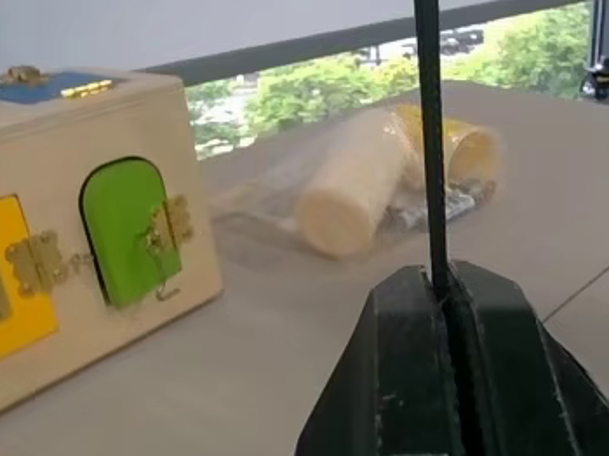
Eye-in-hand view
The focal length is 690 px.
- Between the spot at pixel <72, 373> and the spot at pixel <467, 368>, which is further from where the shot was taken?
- the spot at pixel <72, 373>
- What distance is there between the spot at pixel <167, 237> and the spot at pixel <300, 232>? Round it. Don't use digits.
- ten centimetres
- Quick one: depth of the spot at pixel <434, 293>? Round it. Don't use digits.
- nine centimetres
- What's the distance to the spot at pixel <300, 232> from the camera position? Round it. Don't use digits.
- forty-four centimetres
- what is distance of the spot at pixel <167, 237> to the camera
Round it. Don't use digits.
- thirty-seven centimetres
